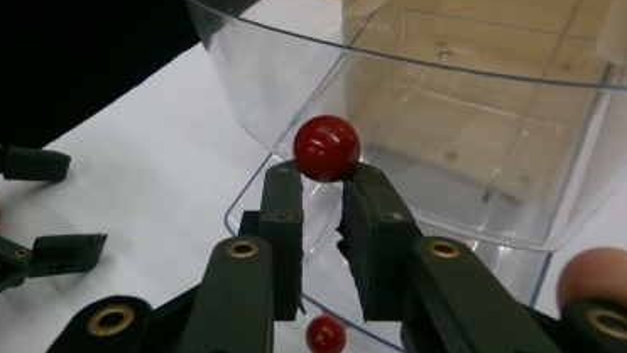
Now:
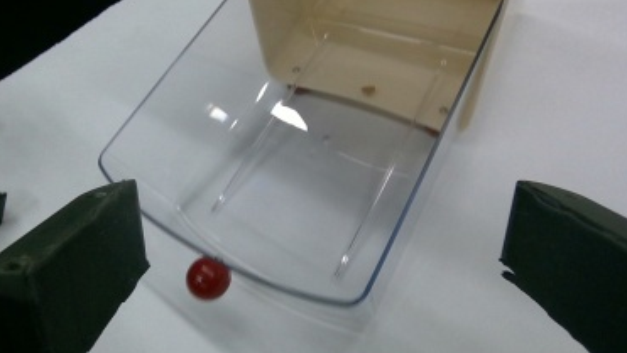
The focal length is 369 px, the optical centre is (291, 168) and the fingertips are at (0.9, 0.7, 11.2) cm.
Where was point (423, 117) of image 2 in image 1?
[504, 184]
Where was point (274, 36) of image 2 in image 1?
[358, 97]
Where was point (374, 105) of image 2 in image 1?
[455, 170]
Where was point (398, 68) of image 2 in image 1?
[475, 135]
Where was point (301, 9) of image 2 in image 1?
[381, 73]
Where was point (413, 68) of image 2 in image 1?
[490, 136]
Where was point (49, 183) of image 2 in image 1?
[141, 225]
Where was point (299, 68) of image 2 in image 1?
[378, 128]
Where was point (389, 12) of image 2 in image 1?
[460, 79]
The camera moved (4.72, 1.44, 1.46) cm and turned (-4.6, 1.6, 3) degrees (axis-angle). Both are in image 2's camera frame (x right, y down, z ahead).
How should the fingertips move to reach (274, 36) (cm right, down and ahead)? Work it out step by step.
Match in image 1: (358, 97)
Lens distortion: small
Without the rotation = (358, 97) rotated by (4.6, -1.6, -3) degrees = (344, 63)
Disparity in x = 344 - 274 = 70 px
Pixels from centre = 344 - 291 = 53 px
Depth = (focal length * move right - pixels from centre * move ahead) / disparity = (369 * 4.72 - 53 * 1.46) / 70 = (1741.68 - 77.38) / 70 = 1664.3 / 70 = 23.8 cm
Right of the camera = (x - centre x) * depth / focal length = (274 - 291) * 23.8 / 369 = -1.1 cm
Down from the camera = (y - centre y) * depth / focal length = (36 - 168) * 23.8 / 369 = -8.5 cm
Offset = (right, down, depth) - fingertips = (-1.1, -8.5, 23.8) - (0.9, 0.7, 11.2) = (-2.0, -9.2, 12.6) cm
Would the fingertips close on that exact spot? no
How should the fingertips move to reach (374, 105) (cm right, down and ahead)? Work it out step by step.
Match in image 1: (455, 170)
Lens distortion: small
Without the rotation = (455, 170) rotated by (4.6, -1.6, -3) degrees = (442, 132)
Disparity in x = 442 - 374 = 68 px
Pixels from centre = 442 - 291 = 151 px
Depth = (focal length * move right - pixels from centre * move ahead) / disparity = (369 * 4.72 - 151 * 1.46) / 68 = (1741.68 - 220.46) / 68 = 1521.22 / 68 = 22.4 cm
Right of the camera = (x - centre x) * depth / focal length = (374 - 291) * 22.4 / 369 = 5.0 cm
Down from the camera = (y - centre y) * depth / focal length = (105 - 168) * 22.4 / 369 = -3.8 cm
Offset = (right, down, depth) - fingertips = (5.0, -3.8, 22.4) - (0.9, 0.7, 11.2) = (4.1, -4.5, 11.2) cm
Would the fingertips close on that exact spot? no
